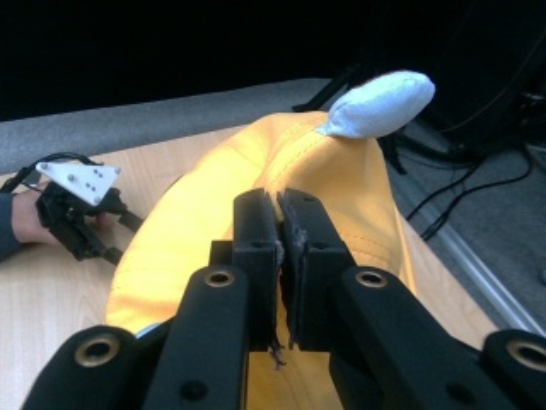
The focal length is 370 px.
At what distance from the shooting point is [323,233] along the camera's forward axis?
0.279 feet

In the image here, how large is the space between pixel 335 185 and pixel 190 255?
0.06 m

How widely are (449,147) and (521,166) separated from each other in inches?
12.22

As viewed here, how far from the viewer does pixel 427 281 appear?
0.53 metres

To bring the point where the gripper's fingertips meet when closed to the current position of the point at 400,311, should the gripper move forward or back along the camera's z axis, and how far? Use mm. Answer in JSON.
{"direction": "back", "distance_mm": 48}

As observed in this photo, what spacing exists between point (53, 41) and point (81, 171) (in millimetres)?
1174

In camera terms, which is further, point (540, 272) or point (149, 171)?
point (540, 272)

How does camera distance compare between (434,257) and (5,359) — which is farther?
(434,257)

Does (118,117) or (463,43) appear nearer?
(463,43)

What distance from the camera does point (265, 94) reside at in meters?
1.78

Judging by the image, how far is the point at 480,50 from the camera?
128.7 centimetres

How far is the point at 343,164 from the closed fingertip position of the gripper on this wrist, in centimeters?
4.2

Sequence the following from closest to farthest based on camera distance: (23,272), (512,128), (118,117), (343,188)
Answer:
(343,188) < (23,272) < (118,117) < (512,128)

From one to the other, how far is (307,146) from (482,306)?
135.0 cm

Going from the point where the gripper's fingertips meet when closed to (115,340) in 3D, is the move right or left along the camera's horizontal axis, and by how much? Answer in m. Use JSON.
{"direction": "left", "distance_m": 0.023}

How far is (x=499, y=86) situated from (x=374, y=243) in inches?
55.17

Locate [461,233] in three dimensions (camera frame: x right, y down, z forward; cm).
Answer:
(67.8, 10.2, 141.0)

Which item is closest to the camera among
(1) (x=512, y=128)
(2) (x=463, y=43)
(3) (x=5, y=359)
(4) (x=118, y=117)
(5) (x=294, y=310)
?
(5) (x=294, y=310)

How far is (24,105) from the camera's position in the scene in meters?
1.38

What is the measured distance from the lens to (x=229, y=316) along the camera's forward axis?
2.41 inches

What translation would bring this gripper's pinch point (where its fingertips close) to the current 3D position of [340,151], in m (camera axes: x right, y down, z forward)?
(0.025, -0.025, 0.017)

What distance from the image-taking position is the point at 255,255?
0.08 meters

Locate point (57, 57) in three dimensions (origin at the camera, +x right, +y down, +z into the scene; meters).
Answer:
(-0.798, -0.548, 1.294)

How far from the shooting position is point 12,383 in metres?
0.36

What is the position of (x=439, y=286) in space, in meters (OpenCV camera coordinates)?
(0.223, 0.110, 0.524)

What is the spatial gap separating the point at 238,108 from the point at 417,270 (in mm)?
1313

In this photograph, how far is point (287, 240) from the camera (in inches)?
3.62
